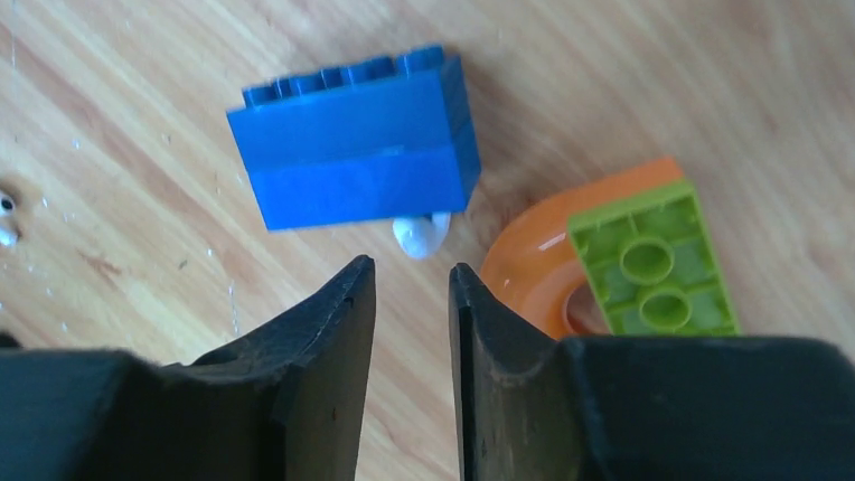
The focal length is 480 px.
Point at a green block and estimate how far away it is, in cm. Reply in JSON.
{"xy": [640, 241], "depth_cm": 12.3}
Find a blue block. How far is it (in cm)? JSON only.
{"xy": [353, 133], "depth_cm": 13.0}
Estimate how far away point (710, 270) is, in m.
0.12
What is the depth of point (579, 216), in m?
0.13
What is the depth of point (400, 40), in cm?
14.8
